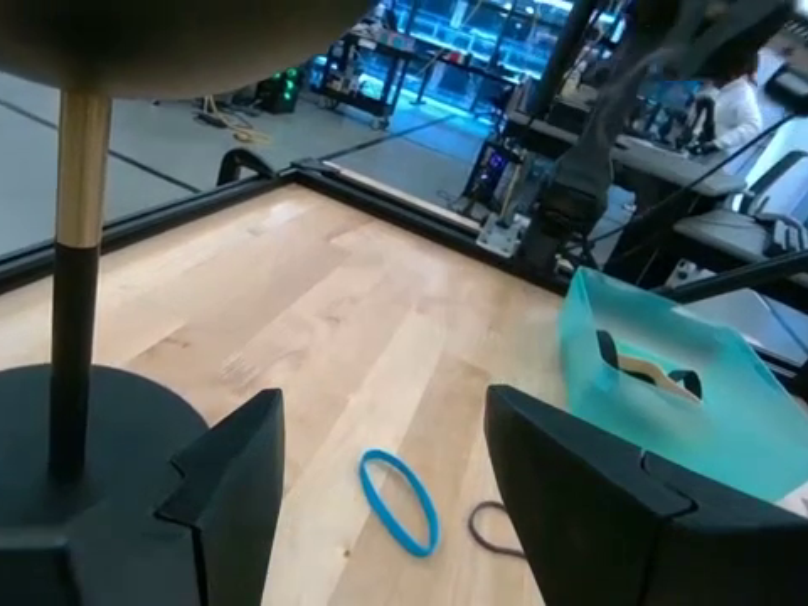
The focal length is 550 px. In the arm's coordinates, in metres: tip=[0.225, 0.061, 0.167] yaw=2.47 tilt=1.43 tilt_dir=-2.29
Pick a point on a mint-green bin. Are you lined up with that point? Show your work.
Mint-green bin: pixel (748, 438)
Where the gripper would land if lowered straight down: below the picture
Error right in the picture: about 0.352 m
Error up in the picture: about 0.224 m
Picture right, in the arm's axes = (cos(yaw), sin(yaw)) = (cos(2.47), sin(2.47)) = (-0.783, 0.622)
Picture up, in the arm's axes = (-sin(yaw), cos(yaw)) = (-0.622, -0.783)
Move = error right * picture right + error up * picture up = 0.352 * (-0.783, 0.622) + 0.224 * (-0.622, -0.783) = (-0.415, 0.044) m
Goal = tip + move = (0.225, 0.061) + (-0.415, 0.044) = (-0.190, 0.105) m
Length of the move = sqrt((-0.415)^2 + 0.044^2) = 0.417 m
Lined up (within 0.02 m)? 0.417 >= 0.02, so no
